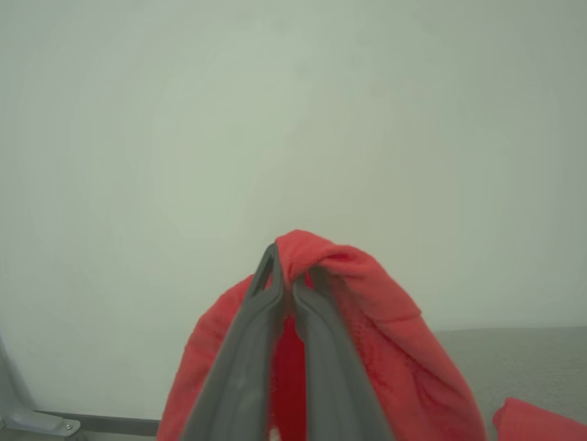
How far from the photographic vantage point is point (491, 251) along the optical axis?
51.3 centimetres

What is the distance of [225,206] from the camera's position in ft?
1.86

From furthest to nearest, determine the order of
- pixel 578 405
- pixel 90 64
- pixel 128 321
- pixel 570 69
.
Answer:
pixel 128 321 > pixel 90 64 > pixel 570 69 > pixel 578 405

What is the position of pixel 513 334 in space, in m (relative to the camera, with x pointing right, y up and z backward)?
(0.355, -0.183, -0.449)

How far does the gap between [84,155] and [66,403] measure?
2.180 feet

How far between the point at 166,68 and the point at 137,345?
58.1 cm

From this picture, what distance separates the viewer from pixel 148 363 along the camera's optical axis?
0.68 meters

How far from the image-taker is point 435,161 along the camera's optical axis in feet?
1.63

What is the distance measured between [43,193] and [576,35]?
97.7cm

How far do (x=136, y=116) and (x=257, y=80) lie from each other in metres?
0.23

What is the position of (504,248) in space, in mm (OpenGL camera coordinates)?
(372, -49, -509)

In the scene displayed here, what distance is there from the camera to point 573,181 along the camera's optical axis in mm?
465

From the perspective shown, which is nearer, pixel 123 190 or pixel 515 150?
pixel 515 150

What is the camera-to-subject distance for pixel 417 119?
0.48 meters

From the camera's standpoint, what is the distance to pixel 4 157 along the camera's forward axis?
61.3cm

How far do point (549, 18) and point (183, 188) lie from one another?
643mm

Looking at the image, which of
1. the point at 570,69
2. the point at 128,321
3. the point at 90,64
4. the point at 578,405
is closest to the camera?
the point at 578,405

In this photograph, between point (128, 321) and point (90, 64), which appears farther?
point (128, 321)

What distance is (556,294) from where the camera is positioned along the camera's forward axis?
509 mm

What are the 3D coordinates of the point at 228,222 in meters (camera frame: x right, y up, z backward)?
(-0.123, -0.003, -0.575)

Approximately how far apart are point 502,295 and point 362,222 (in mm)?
295

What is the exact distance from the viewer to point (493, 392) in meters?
0.33
